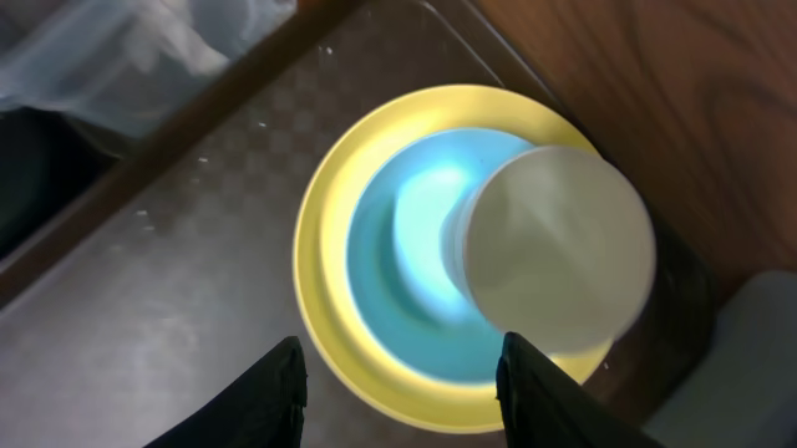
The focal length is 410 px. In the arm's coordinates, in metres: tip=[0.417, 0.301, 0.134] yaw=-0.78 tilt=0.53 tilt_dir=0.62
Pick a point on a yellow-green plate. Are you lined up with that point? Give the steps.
Yellow-green plate: at (441, 406)
Going straight down, the gripper lands at: (371, 306)
Offset right in the image ≈ 0.039 m
Offset up in the image ≈ -0.055 m
Image right, in the arm's axes = (cos(yaw), sin(yaw)) = (cos(-0.78), sin(-0.78)) = (0.711, -0.703)
Image up, in the arm's axes = (-sin(yaw), cos(yaw)) = (0.703, 0.711)
Move = offset right × image right + offset up × image up = 0.039 × (0.711, -0.703) + (-0.055) × (0.703, 0.711) = (-0.011, -0.067) m
Target = tip + move = (0.417, 0.301) + (-0.011, -0.067) = (0.406, 0.234) m
Length of the move = √((-0.011)² + (-0.067)²) = 0.068 m
Lined up (within 0.02 m)? 0.068 ≥ 0.02, so no
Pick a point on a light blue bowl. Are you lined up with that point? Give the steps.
Light blue bowl: at (427, 324)
Going straight down, the gripper lands at: (371, 306)
Offset right in the image ≈ 0.032 m
Offset up in the image ≈ -0.011 m
Image right, in the arm's axes = (cos(yaw), sin(yaw)) = (cos(-0.78), sin(-0.78)) = (0.711, -0.703)
Image up, in the arm's axes = (-sin(yaw), cos(yaw)) = (0.703, 0.711)
Move = offset right × image right + offset up × image up = 0.032 × (0.711, -0.703) + (-0.011) × (0.703, 0.711) = (0.015, -0.030) m
Target = tip + move = (0.417, 0.301) + (0.015, -0.030) = (0.432, 0.271) m
Length of the move = √(0.015² + (-0.030)²) = 0.034 m
Lined up (within 0.02 m)? 0.034 ≥ 0.02, so no
